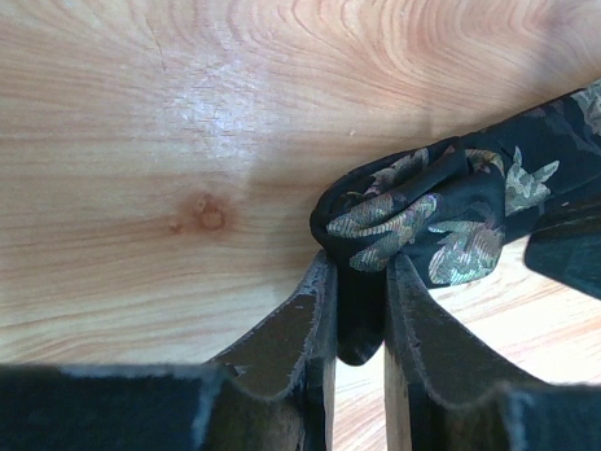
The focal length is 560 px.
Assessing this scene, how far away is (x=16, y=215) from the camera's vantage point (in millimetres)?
122

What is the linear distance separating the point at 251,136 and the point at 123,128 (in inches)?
1.18

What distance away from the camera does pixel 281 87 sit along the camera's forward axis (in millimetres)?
140

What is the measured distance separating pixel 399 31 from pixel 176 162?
7.0cm

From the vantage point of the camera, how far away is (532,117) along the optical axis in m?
0.175

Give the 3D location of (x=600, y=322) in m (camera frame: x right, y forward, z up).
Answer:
(0.139, 0.247, -0.045)

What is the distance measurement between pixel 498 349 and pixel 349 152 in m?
0.112

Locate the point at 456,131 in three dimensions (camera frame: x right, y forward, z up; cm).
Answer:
(4.9, 17.1, 3.0)

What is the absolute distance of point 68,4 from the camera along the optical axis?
0.375 ft

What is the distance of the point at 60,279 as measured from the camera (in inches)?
5.15

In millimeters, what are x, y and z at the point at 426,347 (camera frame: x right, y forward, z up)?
(19, 85, -19)

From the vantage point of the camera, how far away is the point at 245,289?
0.153 meters

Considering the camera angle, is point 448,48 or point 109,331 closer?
point 109,331

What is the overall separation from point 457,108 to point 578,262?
0.059 metres

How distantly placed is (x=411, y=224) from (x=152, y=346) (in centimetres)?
7.1

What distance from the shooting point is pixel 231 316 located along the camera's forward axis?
0.504 ft

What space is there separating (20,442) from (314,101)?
0.121m

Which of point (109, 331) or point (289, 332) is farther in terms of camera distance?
point (109, 331)

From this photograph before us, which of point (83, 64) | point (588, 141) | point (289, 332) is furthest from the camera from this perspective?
point (588, 141)

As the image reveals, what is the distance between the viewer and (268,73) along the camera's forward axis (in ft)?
0.451

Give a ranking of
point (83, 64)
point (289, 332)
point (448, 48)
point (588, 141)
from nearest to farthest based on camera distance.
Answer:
point (289, 332) < point (83, 64) < point (448, 48) < point (588, 141)

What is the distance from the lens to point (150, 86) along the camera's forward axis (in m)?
0.126

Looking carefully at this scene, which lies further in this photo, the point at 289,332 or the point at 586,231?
the point at 586,231
